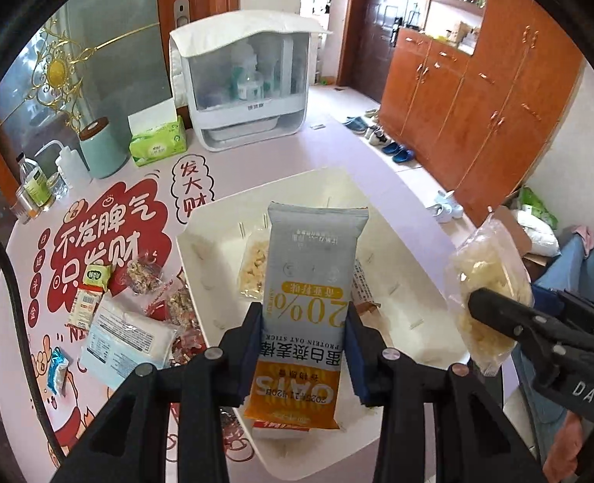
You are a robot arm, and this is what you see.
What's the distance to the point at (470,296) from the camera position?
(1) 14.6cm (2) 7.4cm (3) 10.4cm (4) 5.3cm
3
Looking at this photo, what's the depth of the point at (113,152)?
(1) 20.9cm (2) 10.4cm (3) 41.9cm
3
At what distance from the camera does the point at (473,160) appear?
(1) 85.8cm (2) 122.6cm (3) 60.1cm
2
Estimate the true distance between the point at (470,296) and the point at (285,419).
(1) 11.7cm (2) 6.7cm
1
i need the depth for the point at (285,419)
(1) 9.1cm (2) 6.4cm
1
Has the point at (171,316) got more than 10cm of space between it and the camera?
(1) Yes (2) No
1
